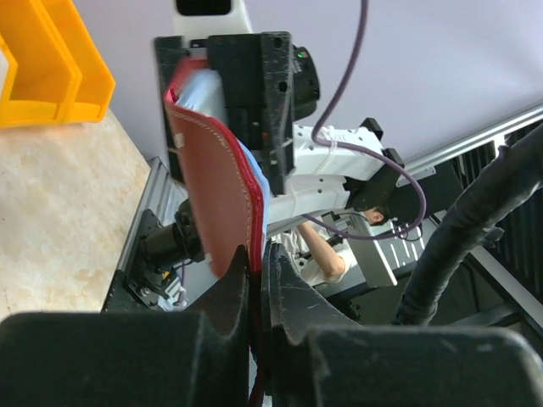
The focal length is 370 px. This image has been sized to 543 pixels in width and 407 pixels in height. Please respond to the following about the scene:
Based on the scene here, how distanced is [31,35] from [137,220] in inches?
11.83

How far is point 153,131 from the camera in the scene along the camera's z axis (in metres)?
0.80

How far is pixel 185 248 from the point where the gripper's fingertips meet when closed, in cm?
42.2

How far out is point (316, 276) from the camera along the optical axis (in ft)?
5.01

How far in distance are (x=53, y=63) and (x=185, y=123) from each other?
15.48 inches

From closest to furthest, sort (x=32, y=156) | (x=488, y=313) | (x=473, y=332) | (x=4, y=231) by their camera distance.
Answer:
(x=473, y=332) < (x=4, y=231) < (x=32, y=156) < (x=488, y=313)

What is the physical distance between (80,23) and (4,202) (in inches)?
12.55

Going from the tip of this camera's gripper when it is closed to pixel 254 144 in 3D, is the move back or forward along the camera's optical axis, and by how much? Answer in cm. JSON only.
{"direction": "forward", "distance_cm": 10.5}

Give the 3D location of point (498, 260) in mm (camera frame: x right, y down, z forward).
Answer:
(2641, 667, 4295)

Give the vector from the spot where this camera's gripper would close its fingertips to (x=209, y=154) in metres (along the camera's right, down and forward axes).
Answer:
(-0.019, -0.037, -0.014)

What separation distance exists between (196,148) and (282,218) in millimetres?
425

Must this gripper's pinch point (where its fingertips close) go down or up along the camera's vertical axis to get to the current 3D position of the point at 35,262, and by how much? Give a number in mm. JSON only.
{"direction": "down", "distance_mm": 40}

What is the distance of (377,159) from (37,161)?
1.427ft

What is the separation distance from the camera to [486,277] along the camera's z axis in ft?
14.11

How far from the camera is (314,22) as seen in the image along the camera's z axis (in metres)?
0.72

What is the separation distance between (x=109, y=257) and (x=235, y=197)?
419mm

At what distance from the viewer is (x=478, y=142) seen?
0.90 m

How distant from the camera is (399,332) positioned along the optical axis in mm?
33

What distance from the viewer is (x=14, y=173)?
0.39 meters

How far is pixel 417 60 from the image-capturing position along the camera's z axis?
785 mm

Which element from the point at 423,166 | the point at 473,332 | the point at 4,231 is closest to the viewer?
the point at 473,332

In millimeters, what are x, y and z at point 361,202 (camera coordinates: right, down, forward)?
(140, -2, 574)

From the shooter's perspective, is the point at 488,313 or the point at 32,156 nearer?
the point at 32,156

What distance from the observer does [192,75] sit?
245 millimetres

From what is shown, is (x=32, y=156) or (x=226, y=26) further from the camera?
(x=32, y=156)

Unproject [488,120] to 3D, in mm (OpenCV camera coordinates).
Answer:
(523, -200, 891)

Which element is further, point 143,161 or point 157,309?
point 143,161
